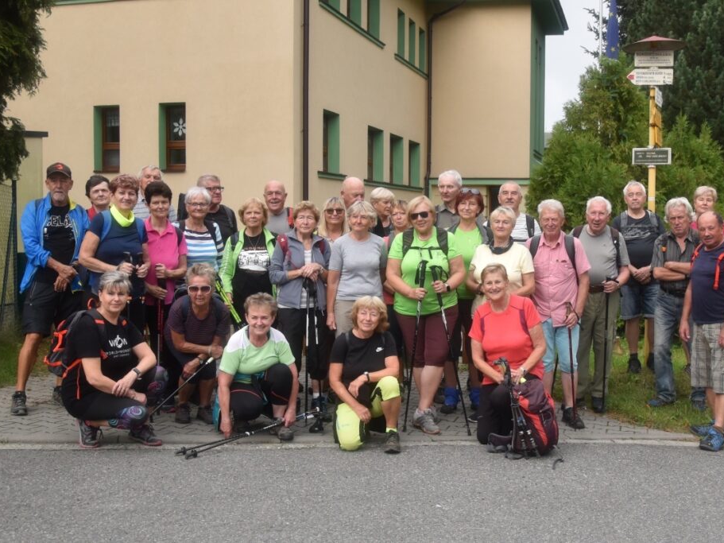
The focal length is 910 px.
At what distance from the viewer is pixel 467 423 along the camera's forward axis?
7.21m

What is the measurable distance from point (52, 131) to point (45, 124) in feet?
0.66

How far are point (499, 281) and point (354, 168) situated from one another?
44.6 ft

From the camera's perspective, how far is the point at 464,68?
86.5ft

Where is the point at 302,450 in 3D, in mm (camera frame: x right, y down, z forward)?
(-444, 1332, 6782)

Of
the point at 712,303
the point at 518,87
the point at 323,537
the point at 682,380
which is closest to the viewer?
the point at 323,537

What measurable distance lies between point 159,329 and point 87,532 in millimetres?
3196

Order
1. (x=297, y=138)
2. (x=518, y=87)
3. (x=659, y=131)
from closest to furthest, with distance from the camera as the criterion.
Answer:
(x=659, y=131), (x=297, y=138), (x=518, y=87)

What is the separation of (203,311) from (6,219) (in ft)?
17.2

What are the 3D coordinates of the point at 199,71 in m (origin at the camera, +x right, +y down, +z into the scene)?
(-3.03, -3.72, 16.96)

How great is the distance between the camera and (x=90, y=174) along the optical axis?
17.9 m

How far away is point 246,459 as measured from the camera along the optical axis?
21.3 ft

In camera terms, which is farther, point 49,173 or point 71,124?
point 71,124

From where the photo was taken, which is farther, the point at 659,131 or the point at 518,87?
the point at 518,87

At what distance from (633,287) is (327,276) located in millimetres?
3527

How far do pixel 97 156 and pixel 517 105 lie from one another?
13.2 meters

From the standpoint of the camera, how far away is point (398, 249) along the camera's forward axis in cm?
756

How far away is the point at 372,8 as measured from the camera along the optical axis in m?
21.2

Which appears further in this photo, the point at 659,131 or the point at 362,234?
the point at 659,131

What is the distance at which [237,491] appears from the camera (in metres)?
5.66

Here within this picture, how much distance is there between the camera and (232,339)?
7.09 metres

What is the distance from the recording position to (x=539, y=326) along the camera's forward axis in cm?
685

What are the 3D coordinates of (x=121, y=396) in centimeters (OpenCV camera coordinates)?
(-176, 91, 670)
